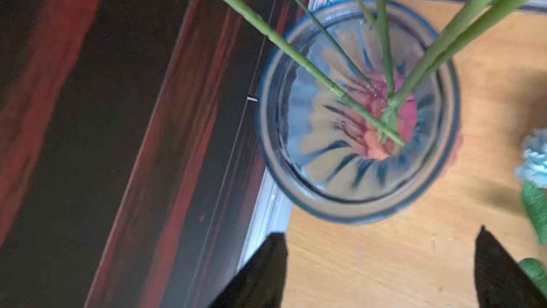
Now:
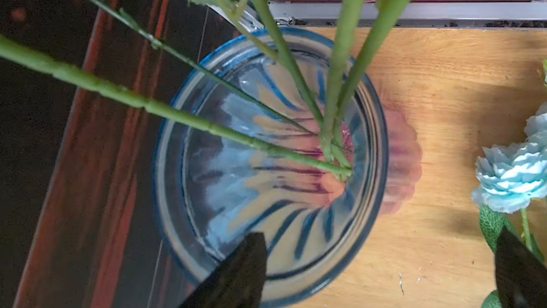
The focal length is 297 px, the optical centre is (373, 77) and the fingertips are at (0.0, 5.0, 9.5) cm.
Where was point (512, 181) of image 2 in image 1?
out of view
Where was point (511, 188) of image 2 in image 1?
out of view
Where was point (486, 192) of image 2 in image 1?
[531, 169]
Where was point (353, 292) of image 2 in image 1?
[388, 238]
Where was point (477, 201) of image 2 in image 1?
[520, 177]
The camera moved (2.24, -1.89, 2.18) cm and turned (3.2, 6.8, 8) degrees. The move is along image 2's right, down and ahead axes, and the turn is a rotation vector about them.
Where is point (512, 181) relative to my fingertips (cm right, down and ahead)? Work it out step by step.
Match in image 1: out of view, so can't triangulate
Estimated depth ≈ 23.7 cm
Right of the camera ≈ 11.1 cm
Down from the camera ≈ 7.7 cm
Offset = (right, down, depth) − fingertips = (11.1, 7.7, 23.7) − (0.0, 5.0, 9.5) = (11.1, 2.7, 14.2) cm
Between the fingers? no
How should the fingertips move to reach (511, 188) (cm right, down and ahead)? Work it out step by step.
Match in image 1: out of view, so can't triangulate
Estimated depth ≈ 23.4 cm
Right of the camera ≈ 10.8 cm
Down from the camera ≈ 8.2 cm
Offset = (right, down, depth) − fingertips = (10.8, 8.2, 23.4) − (0.0, 5.0, 9.5) = (10.8, 3.2, 13.9) cm
Between the fingers? no
